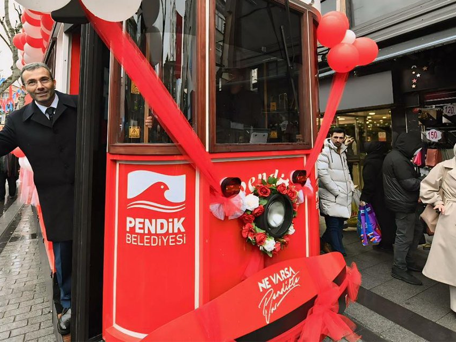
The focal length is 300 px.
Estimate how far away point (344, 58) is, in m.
2.750
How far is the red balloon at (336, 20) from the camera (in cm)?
275.4
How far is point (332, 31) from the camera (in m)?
2.727
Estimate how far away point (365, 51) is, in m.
2.941
